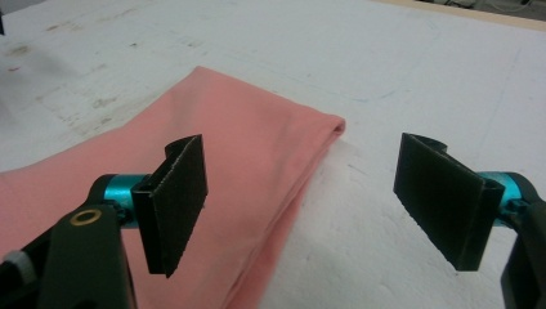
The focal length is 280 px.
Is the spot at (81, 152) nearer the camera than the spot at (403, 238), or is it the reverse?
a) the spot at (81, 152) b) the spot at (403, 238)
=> b
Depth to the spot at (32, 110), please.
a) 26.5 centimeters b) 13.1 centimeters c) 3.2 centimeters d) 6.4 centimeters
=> a
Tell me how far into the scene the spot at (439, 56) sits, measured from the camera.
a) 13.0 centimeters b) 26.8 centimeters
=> b
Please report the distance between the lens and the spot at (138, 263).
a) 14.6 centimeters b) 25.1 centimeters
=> a
